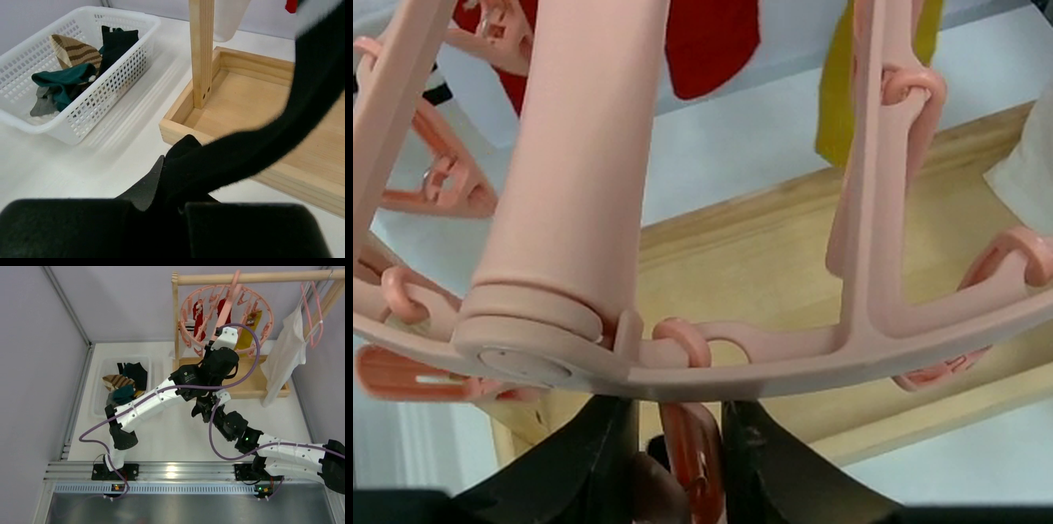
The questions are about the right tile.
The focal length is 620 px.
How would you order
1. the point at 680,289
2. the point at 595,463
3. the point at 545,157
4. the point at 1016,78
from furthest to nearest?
the point at 1016,78 → the point at 680,289 → the point at 545,157 → the point at 595,463

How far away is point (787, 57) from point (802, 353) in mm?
634

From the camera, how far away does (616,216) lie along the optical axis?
11.3 cm

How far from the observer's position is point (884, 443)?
44.1 cm

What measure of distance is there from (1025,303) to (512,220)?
86 millimetres

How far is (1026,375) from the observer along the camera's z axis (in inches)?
17.68

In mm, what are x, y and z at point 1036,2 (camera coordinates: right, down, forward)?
(359, -279, 701)

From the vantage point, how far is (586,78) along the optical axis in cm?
11.6

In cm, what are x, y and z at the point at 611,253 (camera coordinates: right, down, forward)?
(-1.7, -0.1, 11.1)

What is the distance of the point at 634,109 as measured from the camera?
11.9 centimetres

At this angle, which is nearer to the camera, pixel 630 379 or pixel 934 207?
pixel 630 379

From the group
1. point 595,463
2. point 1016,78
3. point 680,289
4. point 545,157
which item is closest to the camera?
point 595,463

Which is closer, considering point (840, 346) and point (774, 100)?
point (840, 346)

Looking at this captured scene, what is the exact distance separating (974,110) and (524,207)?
618 millimetres

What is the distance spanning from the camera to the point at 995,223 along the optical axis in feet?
1.85

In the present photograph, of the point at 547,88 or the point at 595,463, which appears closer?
the point at 595,463

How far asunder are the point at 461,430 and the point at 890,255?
50.2 cm

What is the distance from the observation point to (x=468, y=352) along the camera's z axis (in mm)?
101

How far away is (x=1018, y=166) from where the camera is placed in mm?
560

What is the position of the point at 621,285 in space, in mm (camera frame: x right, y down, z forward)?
(-15, 4, 113)

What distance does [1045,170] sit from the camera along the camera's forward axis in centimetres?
54.2

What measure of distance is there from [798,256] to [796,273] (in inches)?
0.71

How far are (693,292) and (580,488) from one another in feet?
1.57
